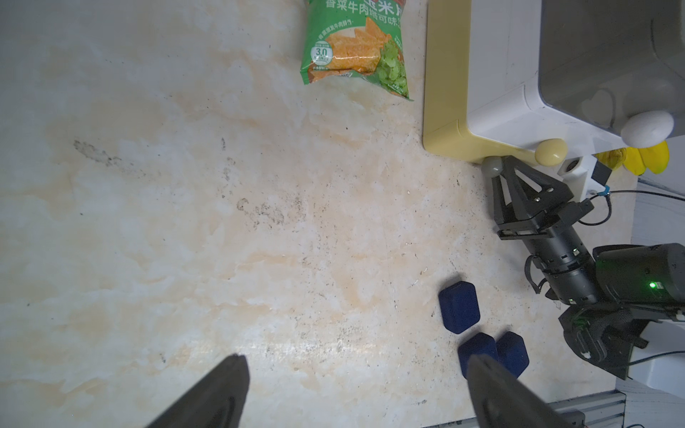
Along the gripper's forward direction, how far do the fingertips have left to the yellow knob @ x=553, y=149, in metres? 0.207 metres more.
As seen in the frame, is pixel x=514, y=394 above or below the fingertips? Pixel x=514, y=394 appears below the fingertips in the frame.
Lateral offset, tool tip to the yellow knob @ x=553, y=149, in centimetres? About 22.2 centimetres to the right.
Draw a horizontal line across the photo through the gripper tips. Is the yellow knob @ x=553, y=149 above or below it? The yellow knob @ x=553, y=149 appears above the gripper tips in the photo.
